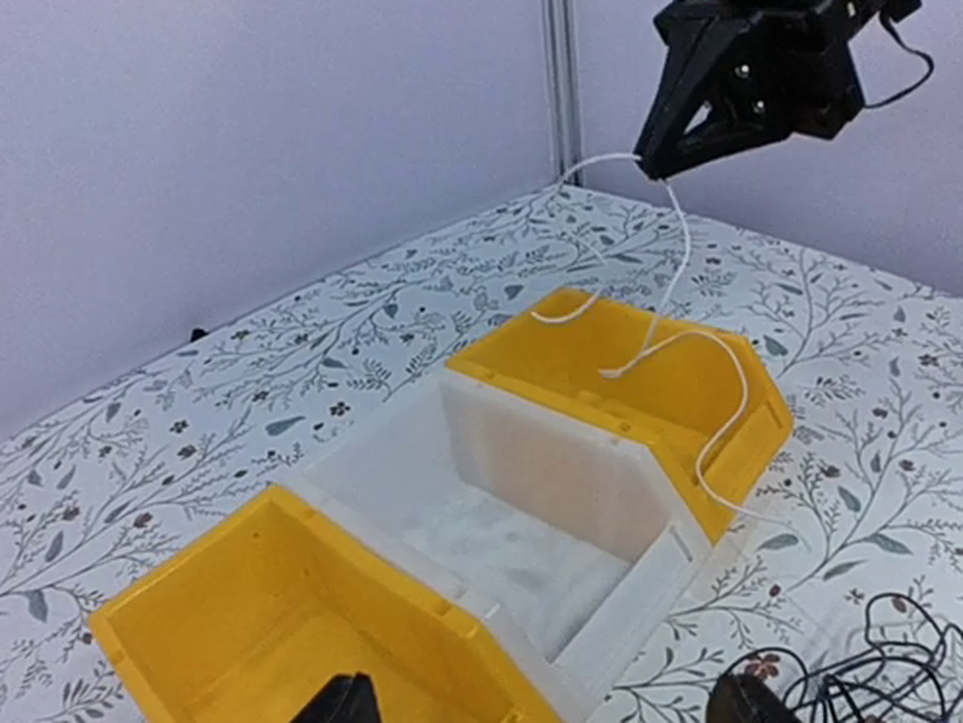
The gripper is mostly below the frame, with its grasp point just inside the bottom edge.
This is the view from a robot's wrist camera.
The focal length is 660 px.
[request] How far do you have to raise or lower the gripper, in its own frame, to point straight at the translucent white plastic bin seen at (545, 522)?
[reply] 15.3 centimeters down
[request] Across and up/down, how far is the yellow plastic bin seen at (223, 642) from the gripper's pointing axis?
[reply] 16.2 centimeters to the left, 15.9 centimeters down
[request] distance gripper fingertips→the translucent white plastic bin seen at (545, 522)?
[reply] roughly 28.5 centimeters
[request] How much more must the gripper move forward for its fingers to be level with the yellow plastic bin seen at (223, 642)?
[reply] roughly 13.9 centimeters
